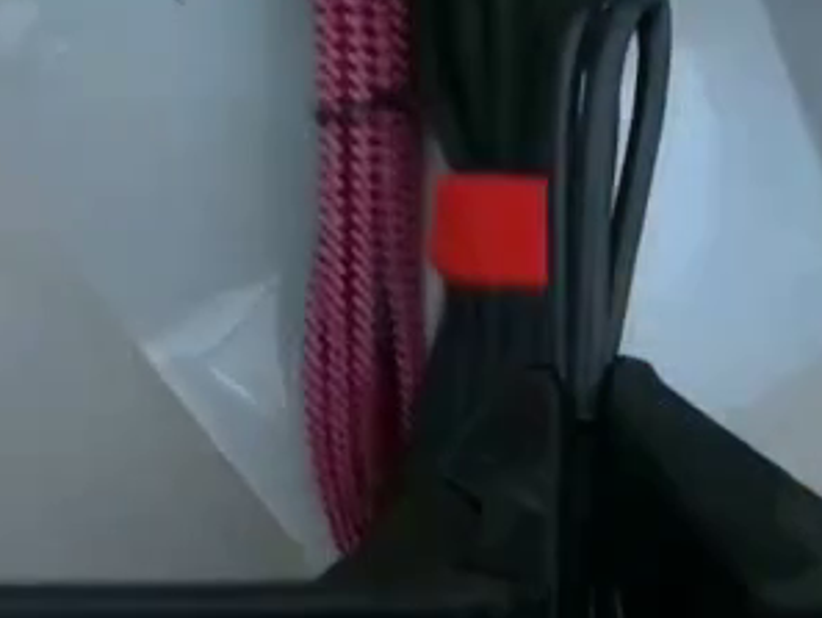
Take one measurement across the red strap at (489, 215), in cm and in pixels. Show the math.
True span ≈ 1.6 cm
Edge pixels: (489, 175), (489, 286)
Span in the image = 286 - 175 = 111 px
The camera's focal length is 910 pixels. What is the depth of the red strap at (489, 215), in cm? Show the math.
Depth = focal length × true span / span in the image = 910 × 1.6 / 111 = 13.1 cm
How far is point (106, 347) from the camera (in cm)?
14.5
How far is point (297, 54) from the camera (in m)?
0.141
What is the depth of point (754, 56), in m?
0.164
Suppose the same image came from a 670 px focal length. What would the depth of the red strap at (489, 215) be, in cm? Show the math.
Depth = focal length × true span / span in the image = 670 × 1.6 / 111 = 9.7 cm
